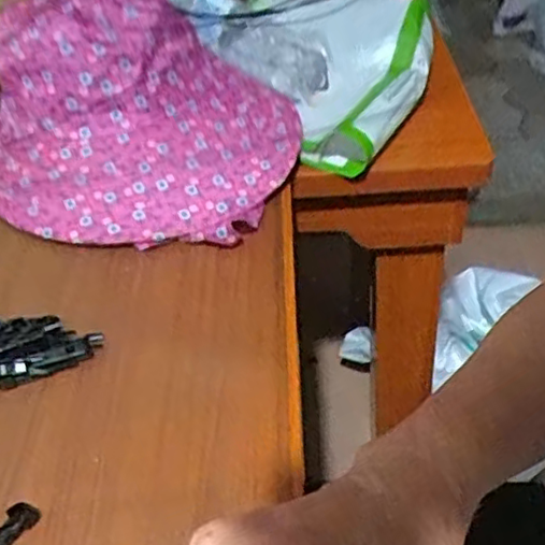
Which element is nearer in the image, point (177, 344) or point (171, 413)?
point (171, 413)

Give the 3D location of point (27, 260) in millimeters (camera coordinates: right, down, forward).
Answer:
(-210, -8, 636)

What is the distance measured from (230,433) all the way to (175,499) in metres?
0.059

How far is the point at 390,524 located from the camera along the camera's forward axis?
212 millimetres

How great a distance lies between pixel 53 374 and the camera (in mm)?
517

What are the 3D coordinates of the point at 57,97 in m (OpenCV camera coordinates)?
(-0.183, -0.148, 0.651)

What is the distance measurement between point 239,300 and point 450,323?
2.470 ft

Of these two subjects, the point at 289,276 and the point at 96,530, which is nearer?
the point at 96,530

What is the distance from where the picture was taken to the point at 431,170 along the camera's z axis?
71.3 cm

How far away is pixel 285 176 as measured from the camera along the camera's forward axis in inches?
27.05

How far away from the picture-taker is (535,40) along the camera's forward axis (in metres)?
2.637

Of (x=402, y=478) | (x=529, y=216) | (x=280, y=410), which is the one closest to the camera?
(x=402, y=478)

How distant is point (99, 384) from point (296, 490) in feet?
0.554

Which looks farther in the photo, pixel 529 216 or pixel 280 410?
pixel 529 216

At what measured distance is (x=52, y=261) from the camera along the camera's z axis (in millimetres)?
627

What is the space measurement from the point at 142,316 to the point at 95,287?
5.7 centimetres

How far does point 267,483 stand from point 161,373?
13.1 centimetres

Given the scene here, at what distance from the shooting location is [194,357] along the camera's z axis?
20.91 inches

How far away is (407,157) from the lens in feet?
2.390

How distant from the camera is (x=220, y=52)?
0.786m

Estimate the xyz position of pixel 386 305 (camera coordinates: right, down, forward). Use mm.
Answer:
(147, 43, 896)

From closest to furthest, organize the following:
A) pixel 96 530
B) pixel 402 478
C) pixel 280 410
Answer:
pixel 402 478 → pixel 96 530 → pixel 280 410

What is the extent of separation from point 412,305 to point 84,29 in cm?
50.2
